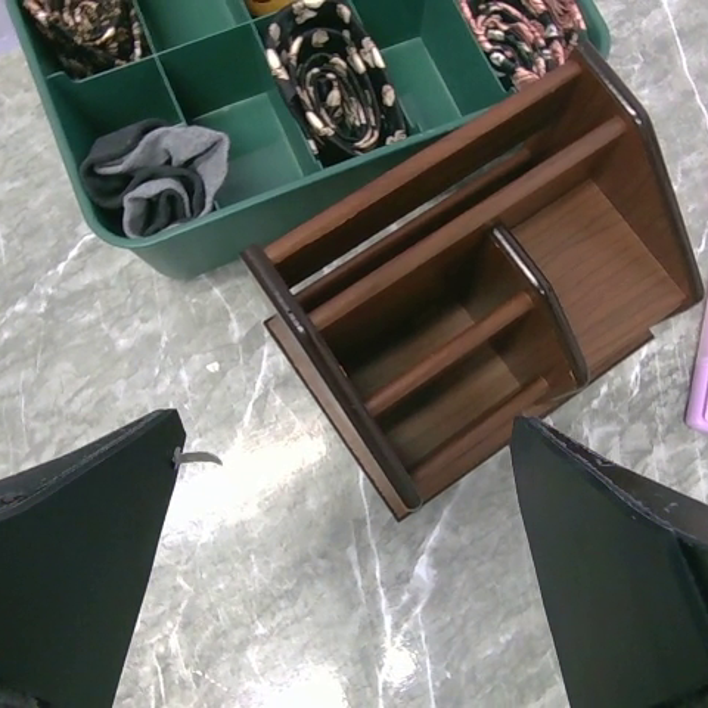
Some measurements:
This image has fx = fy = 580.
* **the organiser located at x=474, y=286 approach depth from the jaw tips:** 15.5 centimetres.
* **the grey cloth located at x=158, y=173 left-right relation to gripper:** Left.
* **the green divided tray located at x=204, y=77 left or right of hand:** Left.
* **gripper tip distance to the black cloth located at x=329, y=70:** 29.1 centimetres.
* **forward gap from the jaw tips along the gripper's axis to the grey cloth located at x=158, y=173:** 18.8 centimetres.
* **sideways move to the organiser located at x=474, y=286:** 6.3 centimetres right.
